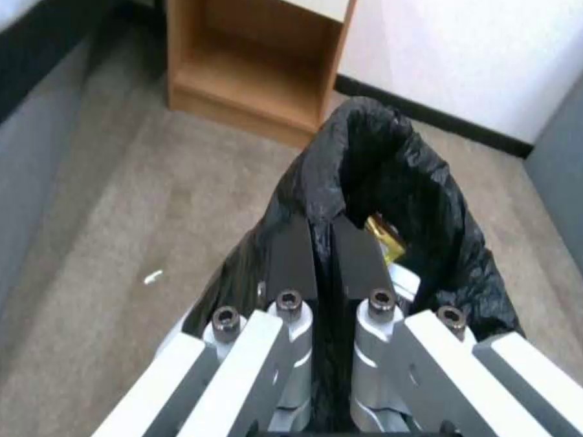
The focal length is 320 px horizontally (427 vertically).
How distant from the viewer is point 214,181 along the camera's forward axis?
2.406 feet

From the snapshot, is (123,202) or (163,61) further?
(163,61)

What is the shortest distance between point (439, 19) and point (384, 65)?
18.3 centimetres

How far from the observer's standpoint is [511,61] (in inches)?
40.44

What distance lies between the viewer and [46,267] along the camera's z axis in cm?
52.6

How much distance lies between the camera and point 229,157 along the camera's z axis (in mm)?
791

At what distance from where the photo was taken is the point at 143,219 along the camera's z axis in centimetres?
62.6

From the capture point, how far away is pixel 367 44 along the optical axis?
103.1cm

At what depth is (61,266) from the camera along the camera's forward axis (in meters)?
0.534

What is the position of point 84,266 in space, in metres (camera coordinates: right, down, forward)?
(-0.357, 0.062, 0.544)

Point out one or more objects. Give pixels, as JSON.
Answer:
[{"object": "black bag", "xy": [392, 199]}]

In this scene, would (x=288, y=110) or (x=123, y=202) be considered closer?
(x=123, y=202)

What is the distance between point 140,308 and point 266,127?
1.577 ft

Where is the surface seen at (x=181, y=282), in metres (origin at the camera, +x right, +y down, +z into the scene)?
(-0.199, 0.087, 0.574)

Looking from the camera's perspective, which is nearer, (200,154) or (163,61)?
(200,154)

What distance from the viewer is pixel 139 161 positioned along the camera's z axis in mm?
708

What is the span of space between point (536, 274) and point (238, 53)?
3.142 feet

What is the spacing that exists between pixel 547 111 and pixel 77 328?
1.430 metres
